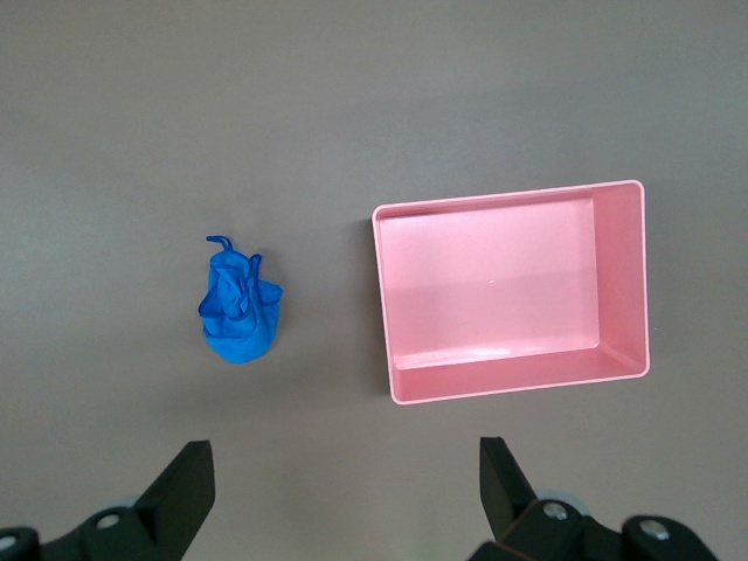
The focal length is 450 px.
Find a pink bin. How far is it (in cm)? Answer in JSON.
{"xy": [516, 291], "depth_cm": 63.4}
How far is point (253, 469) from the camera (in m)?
0.662
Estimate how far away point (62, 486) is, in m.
0.657
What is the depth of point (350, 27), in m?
0.583
